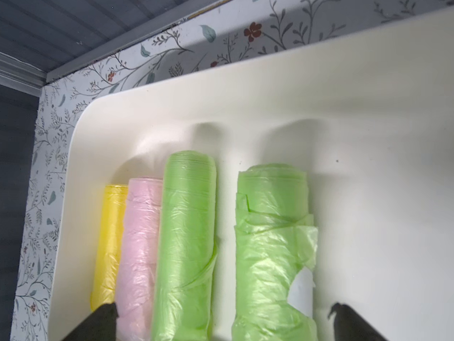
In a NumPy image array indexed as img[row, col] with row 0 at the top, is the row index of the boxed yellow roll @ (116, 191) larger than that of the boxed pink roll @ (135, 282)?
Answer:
No.
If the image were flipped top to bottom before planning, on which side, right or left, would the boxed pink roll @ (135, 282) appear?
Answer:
Left.
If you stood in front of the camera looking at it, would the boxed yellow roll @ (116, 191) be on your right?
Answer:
Yes.
